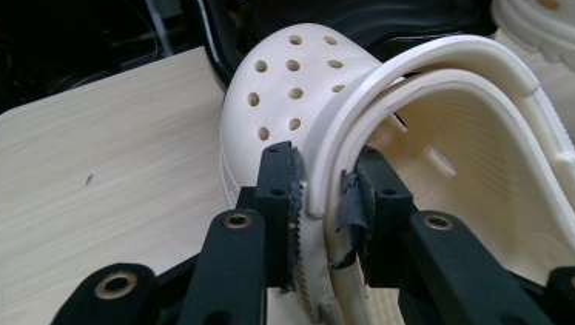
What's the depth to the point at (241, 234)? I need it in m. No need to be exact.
0.07
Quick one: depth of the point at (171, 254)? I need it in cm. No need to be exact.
29
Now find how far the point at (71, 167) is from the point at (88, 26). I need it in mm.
1567
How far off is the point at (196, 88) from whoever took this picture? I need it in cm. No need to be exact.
47
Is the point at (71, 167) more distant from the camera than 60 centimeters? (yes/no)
no
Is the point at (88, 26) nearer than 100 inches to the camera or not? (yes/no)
yes
